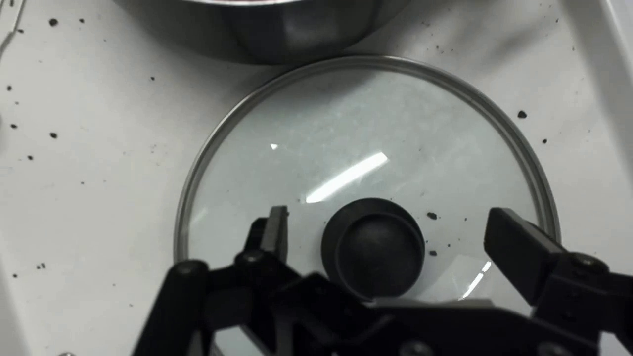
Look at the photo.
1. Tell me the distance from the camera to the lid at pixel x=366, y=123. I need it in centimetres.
~25.4 centimetres
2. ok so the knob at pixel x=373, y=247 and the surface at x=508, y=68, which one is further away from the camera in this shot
the surface at x=508, y=68
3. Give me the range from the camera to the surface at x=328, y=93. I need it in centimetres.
~25.5 centimetres
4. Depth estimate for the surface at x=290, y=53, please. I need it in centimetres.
~20.7 centimetres
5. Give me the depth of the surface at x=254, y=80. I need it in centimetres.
~25.5 centimetres
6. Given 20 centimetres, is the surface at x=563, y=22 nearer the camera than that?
no
